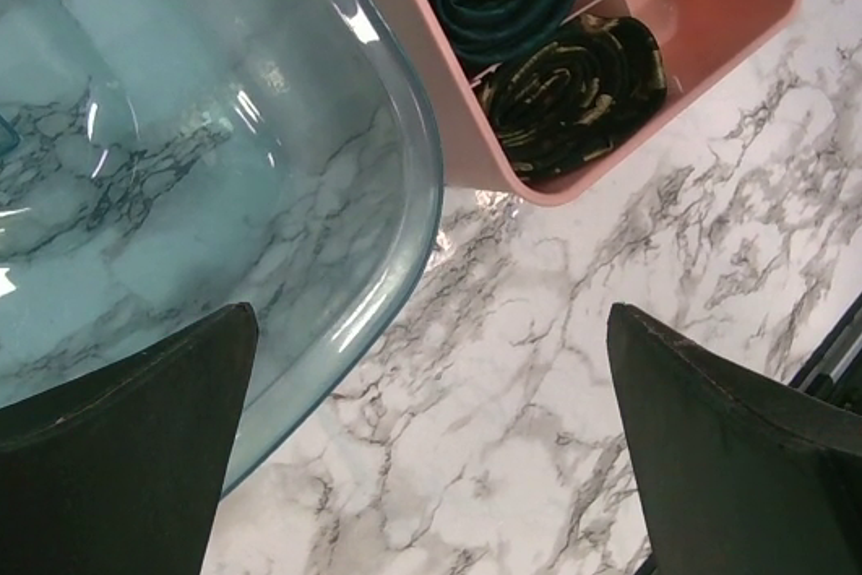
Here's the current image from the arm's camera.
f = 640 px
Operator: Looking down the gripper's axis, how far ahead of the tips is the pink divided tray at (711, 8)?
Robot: That'd be 0.281 metres.
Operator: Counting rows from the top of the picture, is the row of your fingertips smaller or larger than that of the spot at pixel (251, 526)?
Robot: The row number is smaller for the fingertips.
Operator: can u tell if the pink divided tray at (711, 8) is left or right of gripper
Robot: I'd say right.
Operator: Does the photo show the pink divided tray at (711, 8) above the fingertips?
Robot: Yes.
